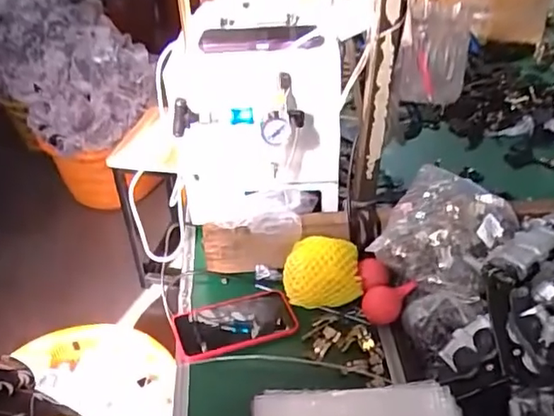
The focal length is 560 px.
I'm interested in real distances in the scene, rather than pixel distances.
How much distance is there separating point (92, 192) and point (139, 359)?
0.986 metres

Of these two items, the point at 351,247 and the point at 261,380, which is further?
the point at 351,247

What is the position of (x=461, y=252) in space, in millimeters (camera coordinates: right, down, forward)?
(242, 59, 743)

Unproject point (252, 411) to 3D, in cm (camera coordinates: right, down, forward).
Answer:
(-2.7, 22.5, 60.6)

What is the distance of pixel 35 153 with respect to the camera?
8.167ft

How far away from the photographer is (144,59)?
7.255 ft

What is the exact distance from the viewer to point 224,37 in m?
0.785

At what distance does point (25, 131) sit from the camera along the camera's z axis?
2.531m

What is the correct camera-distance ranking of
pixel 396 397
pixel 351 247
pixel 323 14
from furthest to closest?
pixel 323 14 → pixel 351 247 → pixel 396 397

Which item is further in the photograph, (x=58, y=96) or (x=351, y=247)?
(x=58, y=96)

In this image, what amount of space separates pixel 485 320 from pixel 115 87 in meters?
1.707

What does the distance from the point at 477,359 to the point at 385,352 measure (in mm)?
113

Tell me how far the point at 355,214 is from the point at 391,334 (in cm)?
17.8

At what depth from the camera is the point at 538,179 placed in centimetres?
105.6

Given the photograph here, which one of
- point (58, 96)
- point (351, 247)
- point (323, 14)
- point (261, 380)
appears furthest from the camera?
point (58, 96)

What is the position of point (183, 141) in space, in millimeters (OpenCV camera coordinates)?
(-240, -168, 1455)

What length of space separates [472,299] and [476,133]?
519 millimetres

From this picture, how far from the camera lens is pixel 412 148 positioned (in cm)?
109.9

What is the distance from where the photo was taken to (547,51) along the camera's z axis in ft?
4.774

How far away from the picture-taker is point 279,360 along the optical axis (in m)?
0.696

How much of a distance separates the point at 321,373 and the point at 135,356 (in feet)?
2.475

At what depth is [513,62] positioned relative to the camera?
4.741 feet

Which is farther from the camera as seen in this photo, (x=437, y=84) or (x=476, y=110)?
(x=476, y=110)
